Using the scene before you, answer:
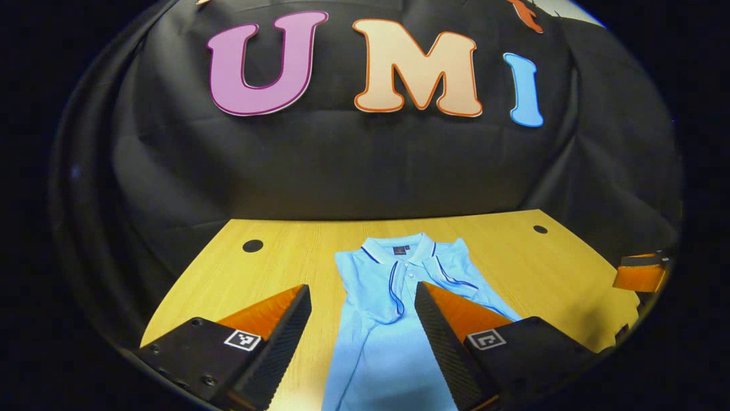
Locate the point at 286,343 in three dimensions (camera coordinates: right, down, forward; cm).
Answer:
(-4.0, 8.1, 8.3)

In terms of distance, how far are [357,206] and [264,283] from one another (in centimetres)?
31.2

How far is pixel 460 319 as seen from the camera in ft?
0.29

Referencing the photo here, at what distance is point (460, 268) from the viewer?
14.18 inches

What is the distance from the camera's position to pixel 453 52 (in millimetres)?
363

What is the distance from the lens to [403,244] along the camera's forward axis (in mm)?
452

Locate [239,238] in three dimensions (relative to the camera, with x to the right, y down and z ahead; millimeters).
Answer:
(-312, 97, 466)

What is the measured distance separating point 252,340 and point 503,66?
2.437 ft

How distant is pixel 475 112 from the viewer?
442 mm

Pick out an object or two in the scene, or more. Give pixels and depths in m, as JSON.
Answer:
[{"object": "light blue polo shirt", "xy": [374, 348], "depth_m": 0.230}, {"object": "wooden table", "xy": [525, 257], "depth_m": 0.383}]

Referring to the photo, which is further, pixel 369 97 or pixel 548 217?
pixel 548 217

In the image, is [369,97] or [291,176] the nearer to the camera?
[369,97]

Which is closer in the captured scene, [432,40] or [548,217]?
[432,40]

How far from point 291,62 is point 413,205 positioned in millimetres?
495

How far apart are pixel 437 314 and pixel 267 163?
48.6 centimetres

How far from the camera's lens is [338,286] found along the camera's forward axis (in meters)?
0.35

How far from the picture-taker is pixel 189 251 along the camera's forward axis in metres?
0.50

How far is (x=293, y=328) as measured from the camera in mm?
98
